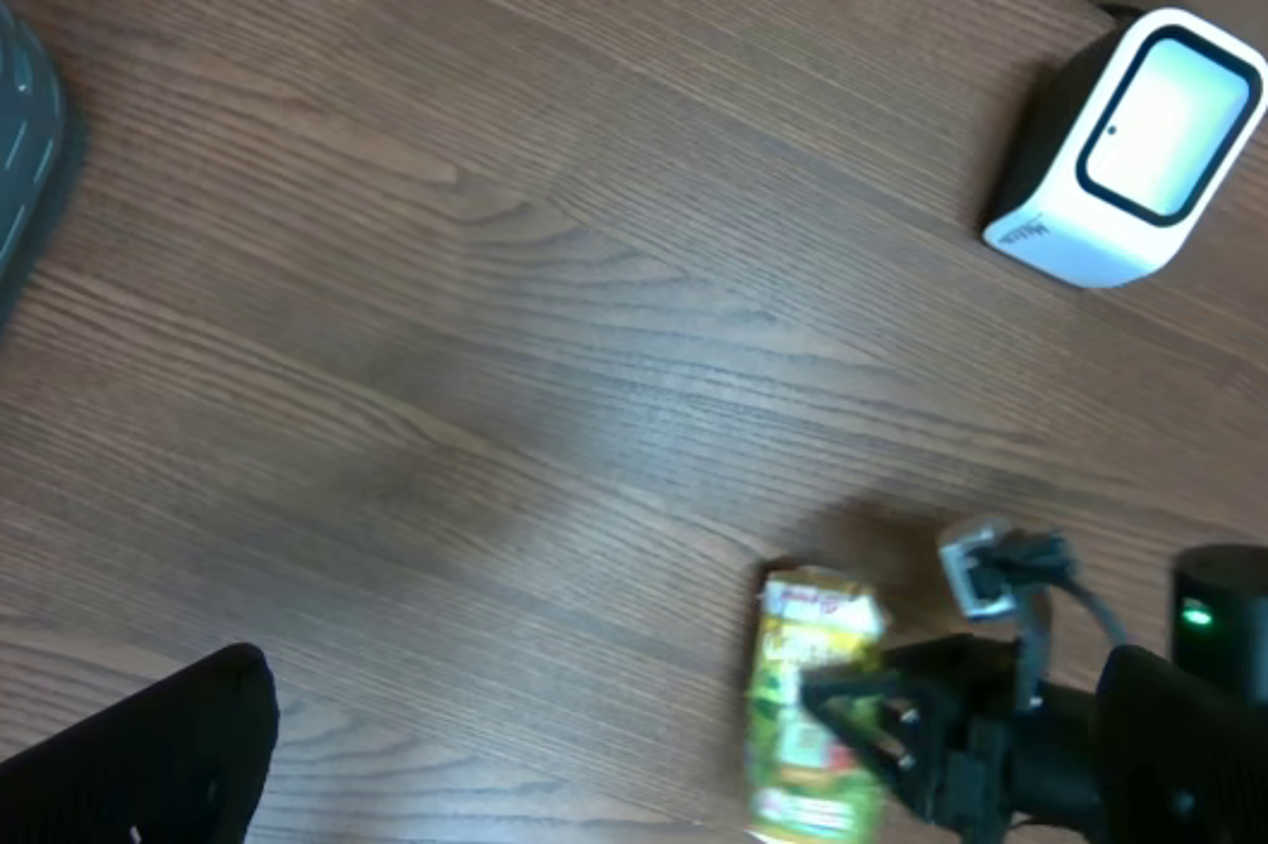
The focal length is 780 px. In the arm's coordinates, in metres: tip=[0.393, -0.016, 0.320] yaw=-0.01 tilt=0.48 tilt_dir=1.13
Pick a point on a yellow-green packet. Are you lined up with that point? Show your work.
Yellow-green packet: pixel (818, 797)
Going straight down, the gripper lands at: (540, 467)
Offset right in the picture ≈ 0.128 m
Offset up in the picture ≈ -0.154 m
Picture right, in the arm's axes = (cos(yaw), sin(yaw)) = (cos(-0.01), sin(-0.01)) = (1.000, -0.010)
Picture up, in the arm's axes = (-sin(yaw), cos(yaw)) = (0.010, 1.000)
Move = offset right × picture right + offset up × picture up = 0.128 × (1.000, -0.010) + (-0.154) × (0.010, 1.000) = (0.126, -0.155) m
Target = tip + move = (0.393, -0.016) + (0.126, -0.155) = (0.519, -0.171) m
Length of the move = √(0.126² + (-0.155)²) = 0.200 m
Lined up (within 0.02 m)? 0.200 ≥ 0.02, so no
